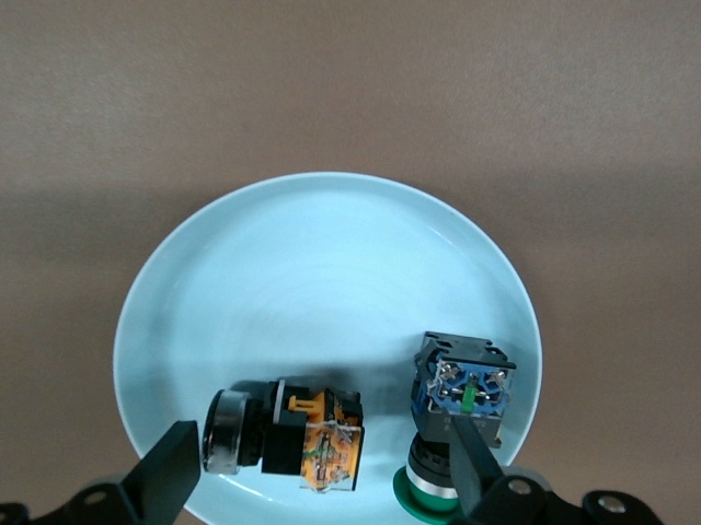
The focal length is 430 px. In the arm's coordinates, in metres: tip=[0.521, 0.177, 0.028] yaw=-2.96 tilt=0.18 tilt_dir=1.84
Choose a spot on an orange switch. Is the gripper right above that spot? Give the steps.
Orange switch: at (287, 439)
Where the gripper would land: (330, 373)
Gap right in the image ~ -0.017 m
Gap up in the image ~ -0.012 m
Image right, in the arm's axes = (cos(yaw), sin(yaw)) = (cos(-2.96), sin(-2.96)) = (-0.984, -0.181)
Image up, in the arm's axes = (-sin(yaw), cos(yaw)) = (0.181, -0.984)
Move = gap right * image right + gap up * image up = -0.017 * (-0.984, -0.181) + (-0.012) * (0.181, -0.984) = (0.015, 0.015) m
Goal = tip + move = (0.521, 0.177) + (0.015, 0.015) = (0.536, 0.192) m
Length of the move = sqrt(0.015**2 + 0.015**2) = 0.021 m
Lined up (within 0.02 m)? 0.021 >= 0.02, so no
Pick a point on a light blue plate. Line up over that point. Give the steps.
Light blue plate: at (319, 264)
Where the gripper would land: (330, 373)
Gap right in the image ~ -0.003 m
Gap up in the image ~ 0.054 m
Image right, in the arm's axes = (cos(yaw), sin(yaw)) = (cos(-2.96), sin(-2.96)) = (-0.984, -0.181)
Image up, in the arm's axes = (-sin(yaw), cos(yaw)) = (0.181, -0.984)
Move = gap right * image right + gap up * image up = -0.003 * (-0.984, -0.181) + 0.054 * (0.181, -0.984) = (0.013, -0.053) m
Goal = tip + move = (0.521, 0.177) + (0.013, -0.053) = (0.534, 0.124) m
Length of the move = sqrt(0.013**2 + (-0.053)**2) = 0.055 m
Already lined up (within 0.02 m)? 0.055 >= 0.02, so no
